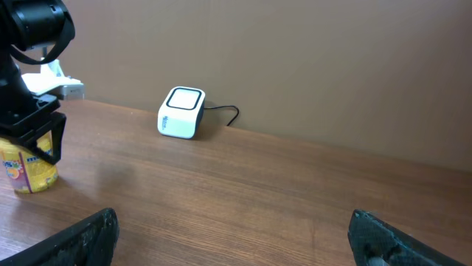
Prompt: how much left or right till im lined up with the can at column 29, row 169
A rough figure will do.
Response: It's 0.28 metres left.

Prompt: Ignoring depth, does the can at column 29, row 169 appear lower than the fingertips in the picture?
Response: No.

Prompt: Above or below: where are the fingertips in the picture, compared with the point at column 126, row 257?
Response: The fingertips appear above the point at column 126, row 257 in the picture.

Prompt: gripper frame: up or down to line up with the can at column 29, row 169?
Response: Shift down.

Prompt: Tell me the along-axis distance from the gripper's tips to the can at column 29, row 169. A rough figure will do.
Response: 0.20 metres more.

